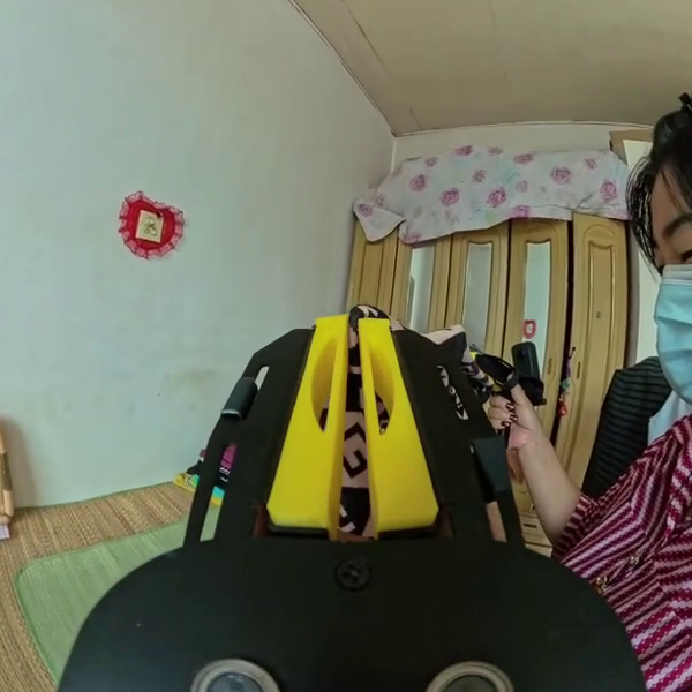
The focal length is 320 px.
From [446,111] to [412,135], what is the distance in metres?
0.538

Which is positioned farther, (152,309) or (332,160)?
(332,160)

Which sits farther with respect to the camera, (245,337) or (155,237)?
(245,337)

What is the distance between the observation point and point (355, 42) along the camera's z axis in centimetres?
196.4

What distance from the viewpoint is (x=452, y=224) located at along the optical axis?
2.122 meters

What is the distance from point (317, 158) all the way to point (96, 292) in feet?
5.816

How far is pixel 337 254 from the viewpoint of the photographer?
2.487 metres

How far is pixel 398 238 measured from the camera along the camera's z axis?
2.456 meters

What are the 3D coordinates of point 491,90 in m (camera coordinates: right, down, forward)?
(1.318, -2.314, 2.211)

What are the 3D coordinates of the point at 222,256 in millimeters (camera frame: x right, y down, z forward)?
(-646, -460, 1583)

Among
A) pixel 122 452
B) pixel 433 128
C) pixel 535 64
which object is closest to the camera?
pixel 122 452

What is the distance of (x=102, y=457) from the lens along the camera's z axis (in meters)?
1.112

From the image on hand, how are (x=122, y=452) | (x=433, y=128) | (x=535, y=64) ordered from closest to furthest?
(x=122, y=452)
(x=535, y=64)
(x=433, y=128)

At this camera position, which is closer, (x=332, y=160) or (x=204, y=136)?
(x=204, y=136)

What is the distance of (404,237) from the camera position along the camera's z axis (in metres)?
2.363

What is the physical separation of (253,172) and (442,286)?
1528 mm

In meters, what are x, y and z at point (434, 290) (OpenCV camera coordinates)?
(0.665, -0.420, 2.364)

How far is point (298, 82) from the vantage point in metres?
1.835

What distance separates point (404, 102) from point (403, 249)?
1.685 meters

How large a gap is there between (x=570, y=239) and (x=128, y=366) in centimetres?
256.3

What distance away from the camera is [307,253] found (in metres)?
2.168

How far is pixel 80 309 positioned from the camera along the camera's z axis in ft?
3.292

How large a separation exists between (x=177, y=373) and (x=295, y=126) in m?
1.743
